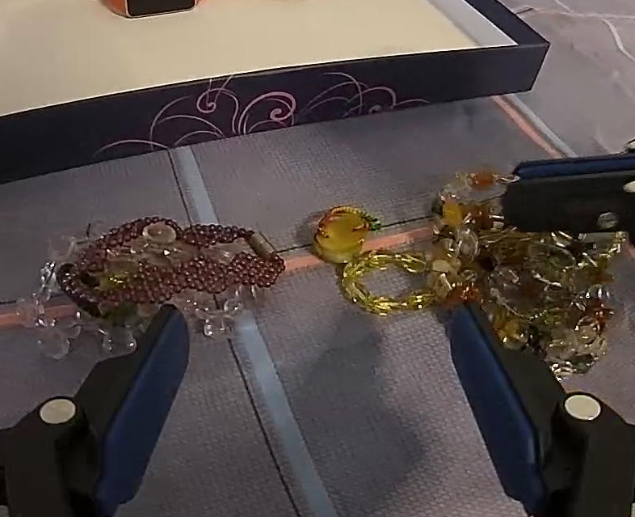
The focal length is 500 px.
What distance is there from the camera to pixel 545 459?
0.073m

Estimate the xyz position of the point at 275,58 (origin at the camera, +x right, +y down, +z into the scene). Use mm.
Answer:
(-21, -100, 236)

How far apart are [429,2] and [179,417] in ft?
0.983

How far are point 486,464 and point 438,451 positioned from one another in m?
0.015

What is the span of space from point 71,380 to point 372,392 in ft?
0.288

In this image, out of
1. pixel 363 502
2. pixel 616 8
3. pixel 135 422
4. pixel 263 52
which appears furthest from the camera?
pixel 616 8

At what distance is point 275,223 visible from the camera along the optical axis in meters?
0.176

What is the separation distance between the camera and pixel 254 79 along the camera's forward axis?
17.9cm

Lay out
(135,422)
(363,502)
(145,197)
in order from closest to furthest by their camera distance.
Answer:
(135,422) < (363,502) < (145,197)

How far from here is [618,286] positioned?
0.569ft

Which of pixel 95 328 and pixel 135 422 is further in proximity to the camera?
pixel 95 328

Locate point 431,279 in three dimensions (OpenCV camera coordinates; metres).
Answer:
(0.038, 0.008, 0.163)

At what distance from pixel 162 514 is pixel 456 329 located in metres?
0.088

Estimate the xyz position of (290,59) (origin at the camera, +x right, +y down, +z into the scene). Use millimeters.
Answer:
(-14, -100, 238)

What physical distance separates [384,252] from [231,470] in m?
0.089

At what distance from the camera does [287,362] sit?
145 mm

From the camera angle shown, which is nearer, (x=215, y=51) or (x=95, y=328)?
(x=95, y=328)

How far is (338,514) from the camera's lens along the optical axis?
120 mm

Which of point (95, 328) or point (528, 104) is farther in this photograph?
point (528, 104)

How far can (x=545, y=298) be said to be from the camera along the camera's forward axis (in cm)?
15.6

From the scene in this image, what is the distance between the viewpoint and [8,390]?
0.124 meters

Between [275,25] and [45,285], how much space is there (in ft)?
0.622

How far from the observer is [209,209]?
176mm
